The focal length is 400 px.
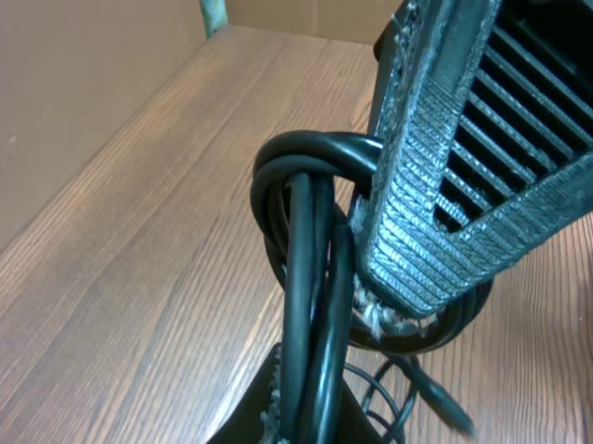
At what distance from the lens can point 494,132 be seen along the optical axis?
6.9 centimetres

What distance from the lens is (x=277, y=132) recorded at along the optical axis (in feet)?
2.200

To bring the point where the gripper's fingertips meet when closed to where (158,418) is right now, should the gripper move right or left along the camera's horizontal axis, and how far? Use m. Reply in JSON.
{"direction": "left", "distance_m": 0.142}

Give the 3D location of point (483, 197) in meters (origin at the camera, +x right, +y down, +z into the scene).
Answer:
(0.033, -0.004, 0.070)

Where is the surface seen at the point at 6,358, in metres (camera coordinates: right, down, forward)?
(-0.331, 0.156, 0.463)

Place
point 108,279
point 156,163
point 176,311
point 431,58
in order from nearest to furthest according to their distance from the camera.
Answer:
point 431,58 < point 176,311 < point 108,279 < point 156,163

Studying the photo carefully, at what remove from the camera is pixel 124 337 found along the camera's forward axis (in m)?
0.469

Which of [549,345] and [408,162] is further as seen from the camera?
[549,345]

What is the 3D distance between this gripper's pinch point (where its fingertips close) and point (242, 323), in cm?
38.9

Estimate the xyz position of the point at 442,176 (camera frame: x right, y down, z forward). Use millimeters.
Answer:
(26, -8, 69)

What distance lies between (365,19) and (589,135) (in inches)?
32.08

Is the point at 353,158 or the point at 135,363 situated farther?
the point at 135,363

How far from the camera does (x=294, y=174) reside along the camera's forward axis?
0.278 feet

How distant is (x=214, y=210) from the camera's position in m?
0.577

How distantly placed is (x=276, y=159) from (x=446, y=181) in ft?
0.116

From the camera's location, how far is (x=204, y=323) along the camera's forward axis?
1.551ft

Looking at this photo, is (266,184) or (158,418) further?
(158,418)

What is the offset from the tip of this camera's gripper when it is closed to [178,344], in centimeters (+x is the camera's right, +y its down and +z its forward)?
(-13.5, 10.6, 36.4)

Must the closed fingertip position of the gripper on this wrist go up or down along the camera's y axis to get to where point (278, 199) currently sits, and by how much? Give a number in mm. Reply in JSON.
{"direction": "up", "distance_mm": 39}

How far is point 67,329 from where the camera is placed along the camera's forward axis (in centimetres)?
48.0

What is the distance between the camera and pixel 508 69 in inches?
2.73

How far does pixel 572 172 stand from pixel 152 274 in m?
0.512

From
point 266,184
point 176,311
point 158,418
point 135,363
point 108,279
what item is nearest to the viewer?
point 266,184

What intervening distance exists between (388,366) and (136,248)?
0.356 metres

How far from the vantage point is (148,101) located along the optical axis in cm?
74.8

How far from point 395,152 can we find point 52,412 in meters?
0.494
